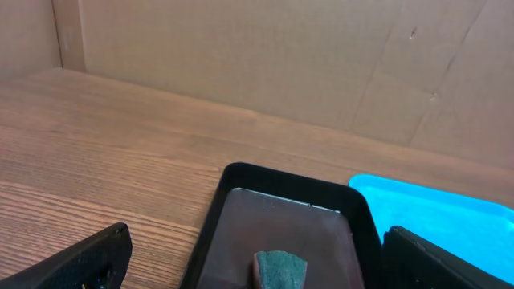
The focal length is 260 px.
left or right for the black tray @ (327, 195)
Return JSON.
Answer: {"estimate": "right"}
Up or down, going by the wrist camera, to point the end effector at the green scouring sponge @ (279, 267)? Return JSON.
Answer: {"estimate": "down"}
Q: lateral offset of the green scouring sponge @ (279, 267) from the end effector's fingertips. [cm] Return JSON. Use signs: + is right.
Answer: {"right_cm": 2.0}
